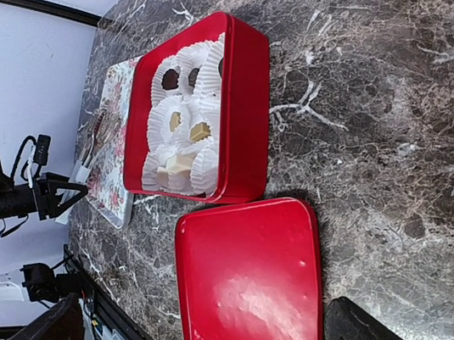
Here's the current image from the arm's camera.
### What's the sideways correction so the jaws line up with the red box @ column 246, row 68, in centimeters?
3.8 right

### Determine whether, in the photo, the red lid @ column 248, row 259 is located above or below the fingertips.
Above.

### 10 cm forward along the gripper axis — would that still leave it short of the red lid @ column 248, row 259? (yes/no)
Yes.

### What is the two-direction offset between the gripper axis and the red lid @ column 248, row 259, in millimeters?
43 right; 108 down

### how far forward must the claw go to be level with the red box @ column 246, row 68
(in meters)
0.206

